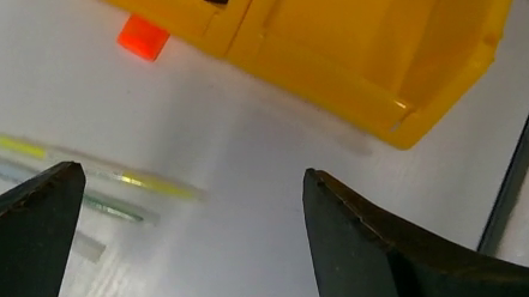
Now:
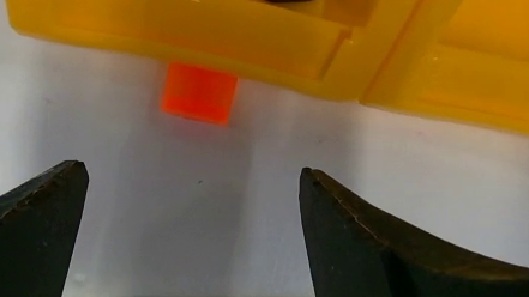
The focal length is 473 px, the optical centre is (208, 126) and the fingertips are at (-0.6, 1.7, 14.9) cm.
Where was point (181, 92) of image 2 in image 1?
[133, 34]
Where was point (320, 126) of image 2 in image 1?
[212, 77]
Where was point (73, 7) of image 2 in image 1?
out of view
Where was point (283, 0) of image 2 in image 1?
out of view
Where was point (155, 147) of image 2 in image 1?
[109, 64]
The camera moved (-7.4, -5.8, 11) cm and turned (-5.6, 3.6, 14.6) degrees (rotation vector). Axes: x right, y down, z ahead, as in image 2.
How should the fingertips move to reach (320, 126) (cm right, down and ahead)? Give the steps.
Same point in image 1: (212, 77)
Lens distortion: small
With the camera's turn undone = (212, 77) rotated by (5.6, -3.6, -14.6) degrees = (164, 34)
Parallax in x = 164 - 320 = -156 px
Pixels from centre = 164 - 208 = -44 px
Depth = (focal length * move right - pixels from centre * move ahead) / parallax = (473 * (-7.4) - (-44) * 11) / (-156) = (-3500.2 - (-484)) / (-156) = -3016.2 / (-156) = 19.3 cm
Right of the camera = (x - centre x) * depth / focal length = (320 - 208) * 19.3 / 473 = 4.6 cm
Down from the camera = (y - centre y) * depth / focal length = (126 - 126) * 19.3 / 473 = 0.0 cm
Offset = (right, down, depth) - fingertips = (4.6, 0.0, 19.3) - (-0.6, 1.7, 14.9) = (5.2, -1.7, 4.4) cm
Between the fingers? no
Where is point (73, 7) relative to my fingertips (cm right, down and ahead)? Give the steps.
Same point in image 1: out of view, so can't triangulate
Estimated depth ≈ 14.8 cm
Right of the camera = (x - centre x) * depth / focal length = (73 - 208) * 14.8 / 473 = -4.2 cm
Down from the camera = (y - centre y) * depth / focal length = (7 - 126) * 14.8 / 473 = -3.7 cm
Offset = (right, down, depth) - fingertips = (-4.2, -3.7, 14.8) - (-0.6, 1.7, 14.9) = (-3.6, -5.4, -0.1) cm
Between the fingers? no
